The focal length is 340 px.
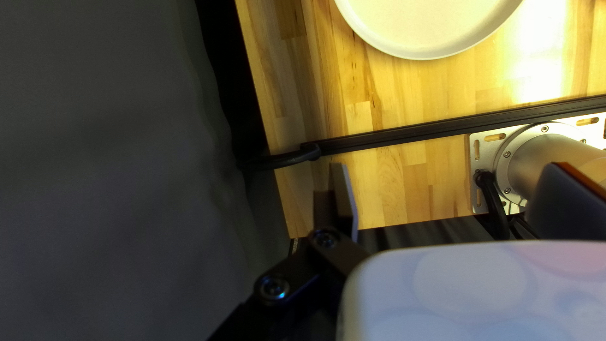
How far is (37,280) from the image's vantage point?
24.3 centimetres

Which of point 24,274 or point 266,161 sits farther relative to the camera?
point 266,161

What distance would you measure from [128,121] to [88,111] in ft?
0.168

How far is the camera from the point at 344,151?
486 mm

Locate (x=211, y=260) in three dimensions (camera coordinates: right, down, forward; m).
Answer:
(-0.130, 0.120, 0.485)

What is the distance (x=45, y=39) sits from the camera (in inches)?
10.85

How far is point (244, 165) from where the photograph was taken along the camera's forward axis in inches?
18.89

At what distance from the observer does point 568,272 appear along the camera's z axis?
7.2cm

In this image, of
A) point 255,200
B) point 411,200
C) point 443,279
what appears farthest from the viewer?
point 255,200

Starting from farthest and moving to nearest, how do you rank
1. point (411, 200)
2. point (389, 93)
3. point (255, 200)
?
1. point (255, 200)
2. point (411, 200)
3. point (389, 93)

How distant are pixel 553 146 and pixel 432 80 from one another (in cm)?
16.4

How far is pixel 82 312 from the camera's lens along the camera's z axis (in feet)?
0.903

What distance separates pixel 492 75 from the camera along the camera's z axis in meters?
0.443

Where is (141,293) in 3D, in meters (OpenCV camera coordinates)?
(-0.163, 0.118, 0.341)

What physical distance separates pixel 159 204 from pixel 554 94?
52.0 cm

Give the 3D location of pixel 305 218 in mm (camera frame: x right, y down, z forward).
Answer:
(5, 65, 537)

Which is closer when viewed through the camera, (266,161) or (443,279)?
(443,279)

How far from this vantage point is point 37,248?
24.6cm

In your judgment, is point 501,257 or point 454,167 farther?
point 454,167

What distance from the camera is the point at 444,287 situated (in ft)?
0.228

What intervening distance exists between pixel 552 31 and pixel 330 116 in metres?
0.294

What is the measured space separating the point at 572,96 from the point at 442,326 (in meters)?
0.522

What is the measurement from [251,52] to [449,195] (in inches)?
13.92
